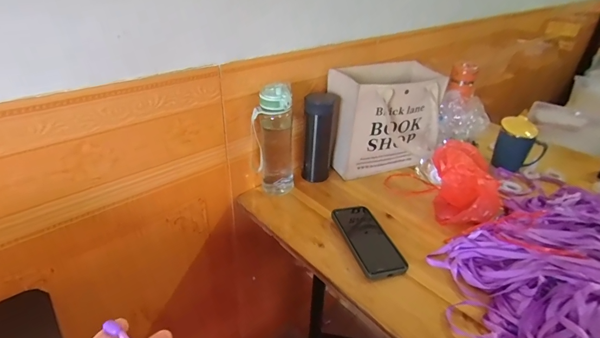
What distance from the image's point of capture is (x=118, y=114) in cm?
49.3

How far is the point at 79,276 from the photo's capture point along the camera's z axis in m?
0.553

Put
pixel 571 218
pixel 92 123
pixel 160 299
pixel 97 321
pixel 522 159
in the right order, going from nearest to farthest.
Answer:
pixel 92 123, pixel 571 218, pixel 97 321, pixel 160 299, pixel 522 159

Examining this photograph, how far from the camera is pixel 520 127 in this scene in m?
0.846

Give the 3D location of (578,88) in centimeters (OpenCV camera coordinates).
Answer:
(181.2, -52.4, 220.2)

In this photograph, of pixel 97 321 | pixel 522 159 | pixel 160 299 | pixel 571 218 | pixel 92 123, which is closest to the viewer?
pixel 92 123

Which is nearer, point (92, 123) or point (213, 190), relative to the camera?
point (92, 123)

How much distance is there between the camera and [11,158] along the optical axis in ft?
1.405

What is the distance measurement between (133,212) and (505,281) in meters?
0.602

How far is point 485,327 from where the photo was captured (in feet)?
1.544

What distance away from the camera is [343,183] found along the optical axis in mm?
777

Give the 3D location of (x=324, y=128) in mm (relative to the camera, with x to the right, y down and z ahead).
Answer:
(53, -86, 721)

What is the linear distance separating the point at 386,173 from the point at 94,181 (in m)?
0.600

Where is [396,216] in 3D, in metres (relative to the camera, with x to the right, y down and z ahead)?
(0.194, 0.095, 0.677)

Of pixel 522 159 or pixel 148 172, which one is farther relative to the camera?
pixel 522 159

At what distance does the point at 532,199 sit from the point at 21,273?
86.7 centimetres

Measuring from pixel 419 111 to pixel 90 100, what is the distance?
62.2cm

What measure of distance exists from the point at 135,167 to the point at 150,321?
14.21 inches

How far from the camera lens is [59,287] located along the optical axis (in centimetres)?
53.6

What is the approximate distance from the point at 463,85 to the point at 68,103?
959mm

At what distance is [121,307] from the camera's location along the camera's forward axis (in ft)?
2.083

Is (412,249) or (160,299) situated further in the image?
(160,299)

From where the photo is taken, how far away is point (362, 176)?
0.799 meters
